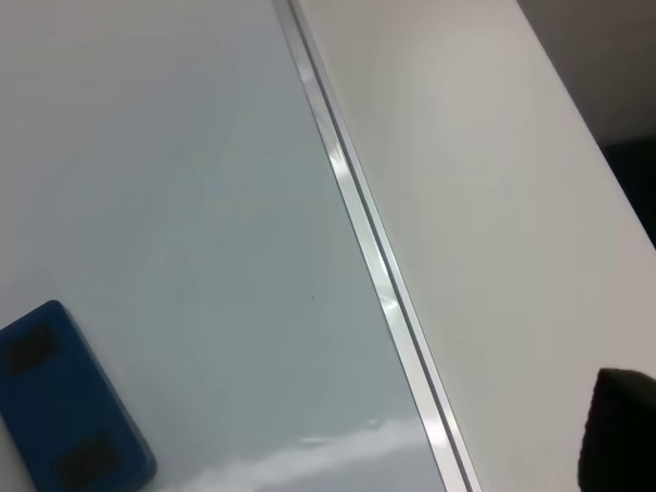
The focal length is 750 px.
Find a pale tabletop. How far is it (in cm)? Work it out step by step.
Location: (506, 182)
Edges: (402, 273), (623, 191)
Size in pixels = √((623 − 402)² + (273 − 191)²) = 236 px
Actual size ≈ 13.8 cm
Depth = focal length × actual size ÷ size in pixels = 750 × 13.8 ÷ 236 = 43.9 cm
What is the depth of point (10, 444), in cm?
41.9
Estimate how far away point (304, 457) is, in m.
0.396
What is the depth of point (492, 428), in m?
0.391
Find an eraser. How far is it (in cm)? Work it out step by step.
Location: (64, 412)
Edges: (16, 447), (113, 390)
Size in pixels = √((113 − 16)² + (447 − 390)²) = 113 px
Actual size ≈ 5.6 cm
Depth = focal length × actual size ÷ size in pixels = 750 × 5.6 ÷ 113 = 37.2 cm
